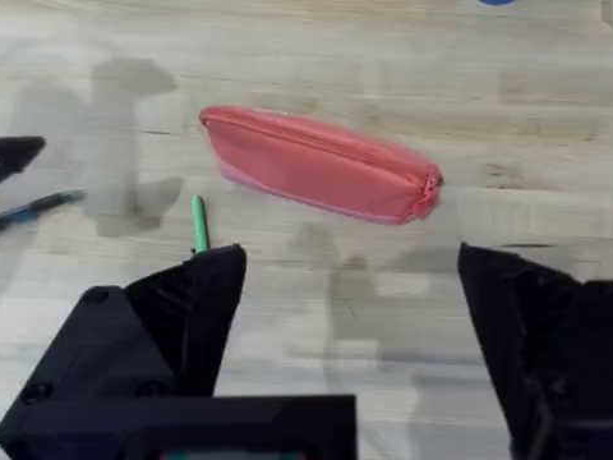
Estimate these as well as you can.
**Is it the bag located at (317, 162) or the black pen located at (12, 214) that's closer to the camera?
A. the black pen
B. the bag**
B.

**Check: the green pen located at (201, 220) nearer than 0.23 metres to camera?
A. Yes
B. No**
B.

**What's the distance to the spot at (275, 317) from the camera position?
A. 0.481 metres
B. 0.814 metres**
A.

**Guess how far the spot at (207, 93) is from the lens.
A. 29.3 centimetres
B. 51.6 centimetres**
B.

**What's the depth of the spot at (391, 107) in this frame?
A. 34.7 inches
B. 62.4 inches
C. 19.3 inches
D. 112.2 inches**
C.

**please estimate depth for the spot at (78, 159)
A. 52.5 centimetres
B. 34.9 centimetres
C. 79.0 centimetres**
A.

